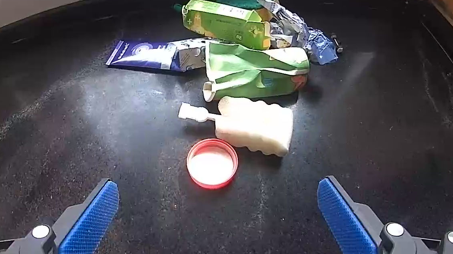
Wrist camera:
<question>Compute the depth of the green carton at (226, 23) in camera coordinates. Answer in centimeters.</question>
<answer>30.7 centimeters</answer>
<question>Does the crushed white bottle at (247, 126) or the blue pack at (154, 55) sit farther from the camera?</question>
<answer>The blue pack</answer>
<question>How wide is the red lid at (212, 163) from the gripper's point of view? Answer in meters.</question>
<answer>0.053 meters</answer>
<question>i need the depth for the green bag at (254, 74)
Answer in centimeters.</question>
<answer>27.1 centimeters</answer>
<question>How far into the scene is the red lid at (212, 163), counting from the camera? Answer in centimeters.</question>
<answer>24.9 centimeters</answer>
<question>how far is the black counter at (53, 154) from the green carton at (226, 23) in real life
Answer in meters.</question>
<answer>0.277 meters</answer>
